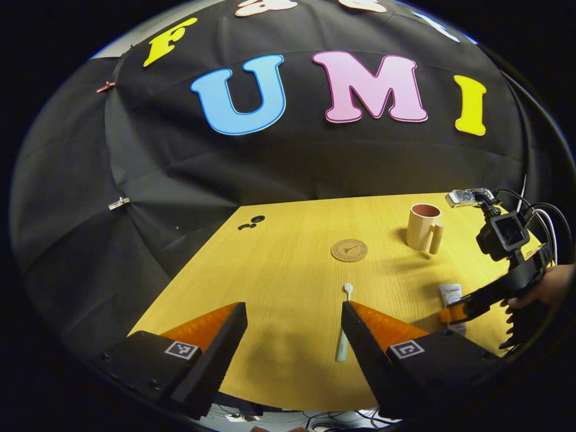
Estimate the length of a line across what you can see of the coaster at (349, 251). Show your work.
Actual size ≈ 8.7 cm
Edge pixels: (331, 248), (367, 252)
Size in the image = √((367 - 331)² + (252 - 248)²) = 36 px
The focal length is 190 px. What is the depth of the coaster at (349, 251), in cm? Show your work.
Distance from the camera = focal length · actual size / size in the image = 190 · 8.7 / 36 = 45.9 cm
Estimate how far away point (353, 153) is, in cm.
58.9
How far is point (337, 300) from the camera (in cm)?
31.5
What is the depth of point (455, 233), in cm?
39.2
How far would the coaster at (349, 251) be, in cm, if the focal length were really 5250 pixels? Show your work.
Distance from the camera = focal length · actual size / size in the image = 5250 · 8.7 / 36 = 1268.7 cm
